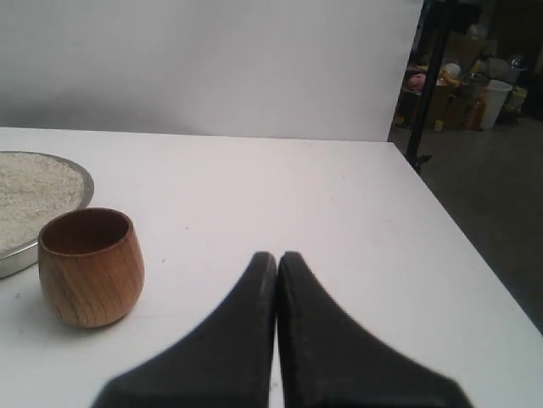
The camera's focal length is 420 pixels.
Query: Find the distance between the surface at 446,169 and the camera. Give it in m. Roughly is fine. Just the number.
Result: 2.7
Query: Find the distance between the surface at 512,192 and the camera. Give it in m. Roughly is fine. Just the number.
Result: 2.5
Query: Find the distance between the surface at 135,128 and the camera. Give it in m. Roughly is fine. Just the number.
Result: 0.7
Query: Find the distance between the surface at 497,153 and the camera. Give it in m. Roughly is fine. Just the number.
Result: 3.0
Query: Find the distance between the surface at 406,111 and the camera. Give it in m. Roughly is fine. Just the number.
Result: 3.3
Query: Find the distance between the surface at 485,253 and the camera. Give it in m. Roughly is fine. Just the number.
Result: 1.9
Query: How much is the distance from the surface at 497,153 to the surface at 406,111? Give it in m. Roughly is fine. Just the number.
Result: 0.7
